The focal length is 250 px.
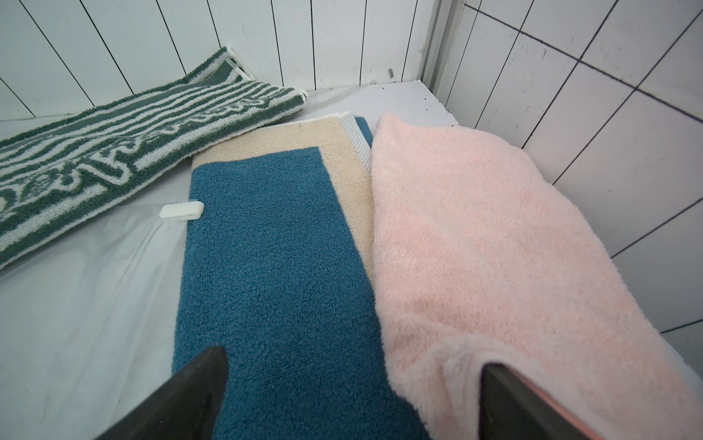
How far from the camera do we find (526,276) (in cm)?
17.0

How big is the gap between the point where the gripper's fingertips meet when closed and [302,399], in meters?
0.058

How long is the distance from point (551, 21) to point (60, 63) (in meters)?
0.534

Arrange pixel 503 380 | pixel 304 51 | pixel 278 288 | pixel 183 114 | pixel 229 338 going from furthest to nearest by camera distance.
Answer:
pixel 304 51 > pixel 183 114 > pixel 278 288 > pixel 229 338 > pixel 503 380

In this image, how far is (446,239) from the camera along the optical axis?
0.569 feet

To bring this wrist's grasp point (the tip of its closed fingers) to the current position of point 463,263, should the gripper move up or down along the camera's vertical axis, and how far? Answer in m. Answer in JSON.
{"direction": "up", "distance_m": 0.025}

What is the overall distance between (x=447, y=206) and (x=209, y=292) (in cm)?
19.2

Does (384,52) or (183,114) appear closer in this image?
(183,114)

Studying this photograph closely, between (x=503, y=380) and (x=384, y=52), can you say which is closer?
(x=503, y=380)

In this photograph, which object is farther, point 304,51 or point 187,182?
point 304,51

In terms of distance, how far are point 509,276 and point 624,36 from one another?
7.63 inches

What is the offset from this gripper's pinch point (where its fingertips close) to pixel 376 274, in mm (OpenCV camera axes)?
(21, -18, 67)

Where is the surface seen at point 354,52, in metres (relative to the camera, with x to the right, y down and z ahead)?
(0.017, -0.235, 0.369)

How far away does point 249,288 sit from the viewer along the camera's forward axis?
0.171 m

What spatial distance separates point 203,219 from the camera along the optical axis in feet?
0.676

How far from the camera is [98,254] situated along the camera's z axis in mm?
193

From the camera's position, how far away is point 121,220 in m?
0.215

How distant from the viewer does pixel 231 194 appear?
0.722ft

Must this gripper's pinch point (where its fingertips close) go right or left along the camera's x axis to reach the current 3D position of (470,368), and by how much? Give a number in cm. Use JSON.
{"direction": "right", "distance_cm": 4.5}

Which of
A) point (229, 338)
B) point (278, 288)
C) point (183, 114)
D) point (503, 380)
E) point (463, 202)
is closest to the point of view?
point (503, 380)

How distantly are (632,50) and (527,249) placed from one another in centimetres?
15.8

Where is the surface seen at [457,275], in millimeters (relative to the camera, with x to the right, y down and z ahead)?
(72, 32, 156)

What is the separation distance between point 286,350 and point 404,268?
86 mm

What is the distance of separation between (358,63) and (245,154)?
0.783ft

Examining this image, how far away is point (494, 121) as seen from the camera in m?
0.308

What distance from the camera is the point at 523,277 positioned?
16.9 cm

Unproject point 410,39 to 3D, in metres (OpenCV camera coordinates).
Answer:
(0.103, -0.259, 0.379)
